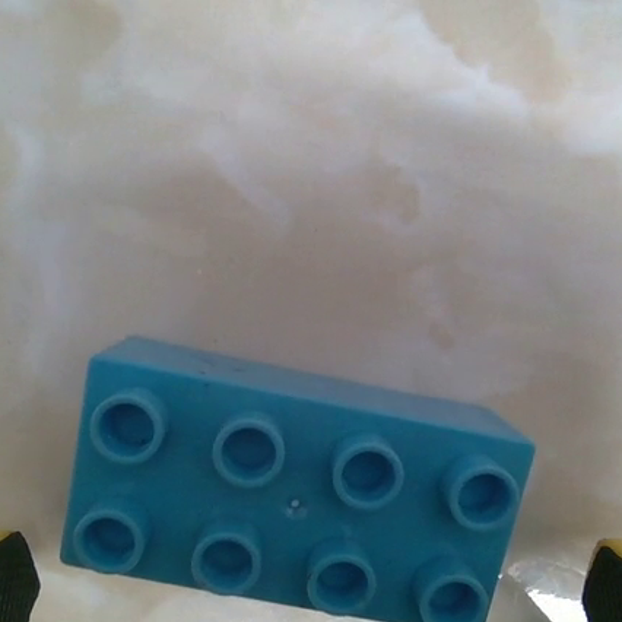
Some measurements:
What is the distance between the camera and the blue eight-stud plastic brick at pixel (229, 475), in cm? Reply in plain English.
The z-distance from the camera to the blue eight-stud plastic brick at pixel (229, 475) is 7.8 cm.
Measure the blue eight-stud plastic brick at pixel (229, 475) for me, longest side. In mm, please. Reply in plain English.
In the real world, the longest dimension of the blue eight-stud plastic brick at pixel (229, 475) is about 63 mm.
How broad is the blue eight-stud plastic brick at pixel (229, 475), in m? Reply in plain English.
The blue eight-stud plastic brick at pixel (229, 475) has a width of 0.034 m.
